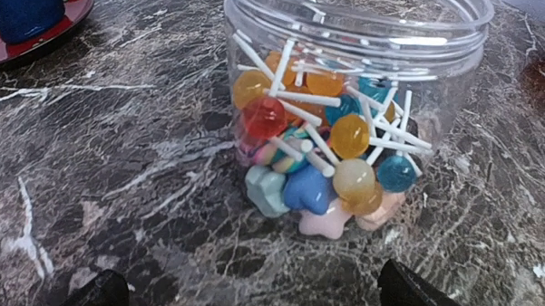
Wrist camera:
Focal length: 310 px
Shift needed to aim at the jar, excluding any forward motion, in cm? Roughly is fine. Right by 3 cm, then up by 5 cm.
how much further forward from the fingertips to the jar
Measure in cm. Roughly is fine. ~3 cm.
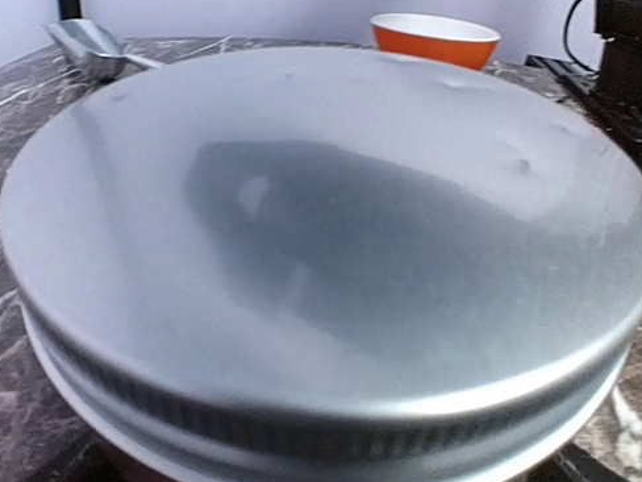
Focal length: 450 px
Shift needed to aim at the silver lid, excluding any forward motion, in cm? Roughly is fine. Right by 0 cm, then up by 6 cm.
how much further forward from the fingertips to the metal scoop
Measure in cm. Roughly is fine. ~34 cm.
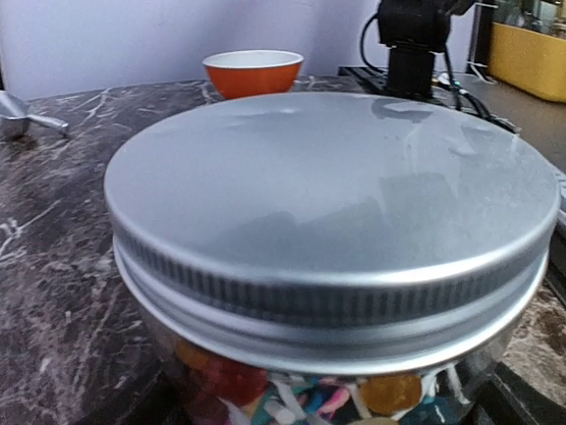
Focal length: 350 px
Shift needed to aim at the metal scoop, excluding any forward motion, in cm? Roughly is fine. Left by 36 cm, then up by 3 cm.
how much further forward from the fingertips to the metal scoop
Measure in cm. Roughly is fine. ~24 cm.
